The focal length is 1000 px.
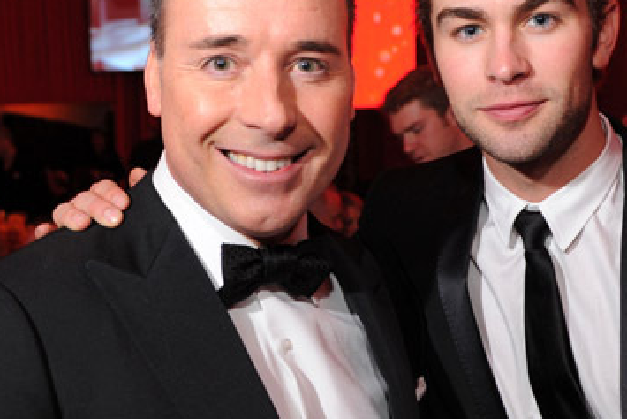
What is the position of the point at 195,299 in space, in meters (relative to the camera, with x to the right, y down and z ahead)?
(-0.14, 0.11, 1.20)

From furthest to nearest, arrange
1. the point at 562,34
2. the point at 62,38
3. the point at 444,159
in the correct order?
the point at 62,38 > the point at 444,159 > the point at 562,34

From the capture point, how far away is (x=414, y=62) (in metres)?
9.87

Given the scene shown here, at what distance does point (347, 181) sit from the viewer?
20.8 feet

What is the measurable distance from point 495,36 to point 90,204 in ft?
2.17

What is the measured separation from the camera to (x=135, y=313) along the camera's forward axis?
1.17 metres

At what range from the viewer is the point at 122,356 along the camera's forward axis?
1147 millimetres

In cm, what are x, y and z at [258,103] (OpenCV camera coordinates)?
(-6, -13, 118)

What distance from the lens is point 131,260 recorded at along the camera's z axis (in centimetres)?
122

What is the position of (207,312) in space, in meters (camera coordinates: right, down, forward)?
(-0.12, 0.12, 1.19)

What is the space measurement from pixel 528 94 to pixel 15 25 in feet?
39.5

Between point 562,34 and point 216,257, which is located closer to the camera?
point 216,257

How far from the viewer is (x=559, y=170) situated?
1602mm

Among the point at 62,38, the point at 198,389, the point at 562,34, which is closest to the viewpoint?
the point at 198,389

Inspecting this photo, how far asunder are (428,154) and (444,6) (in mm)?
1612

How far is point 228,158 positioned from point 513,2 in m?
0.56

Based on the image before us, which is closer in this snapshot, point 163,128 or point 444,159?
point 163,128

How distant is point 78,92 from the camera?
40.6ft

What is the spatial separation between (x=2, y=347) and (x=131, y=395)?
15 centimetres

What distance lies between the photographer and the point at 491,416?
5.07 ft

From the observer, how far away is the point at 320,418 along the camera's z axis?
4.17 feet

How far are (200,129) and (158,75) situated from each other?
0.11 meters

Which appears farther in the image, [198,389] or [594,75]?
[594,75]
